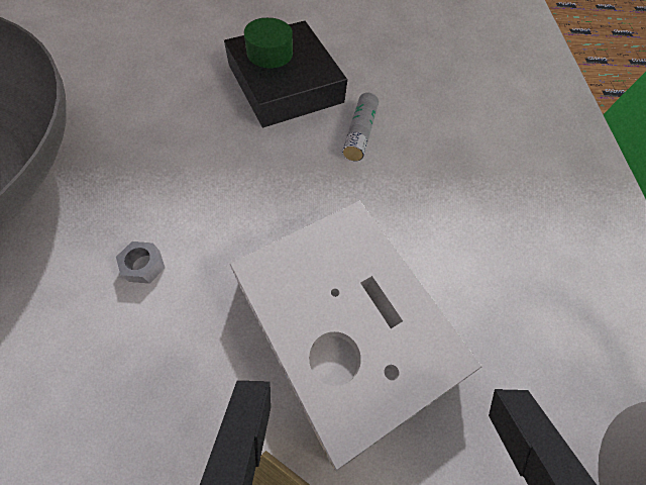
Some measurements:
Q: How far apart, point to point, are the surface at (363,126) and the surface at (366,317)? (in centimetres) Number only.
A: 13
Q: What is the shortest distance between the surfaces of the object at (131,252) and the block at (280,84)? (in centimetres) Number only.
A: 11
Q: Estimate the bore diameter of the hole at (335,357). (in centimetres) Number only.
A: 2
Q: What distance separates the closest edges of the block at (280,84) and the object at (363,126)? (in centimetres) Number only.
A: 1
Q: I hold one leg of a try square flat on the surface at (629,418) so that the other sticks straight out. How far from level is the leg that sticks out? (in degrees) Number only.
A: 0
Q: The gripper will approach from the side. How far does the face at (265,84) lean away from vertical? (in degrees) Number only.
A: 90
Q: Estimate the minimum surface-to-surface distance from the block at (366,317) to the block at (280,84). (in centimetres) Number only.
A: 9
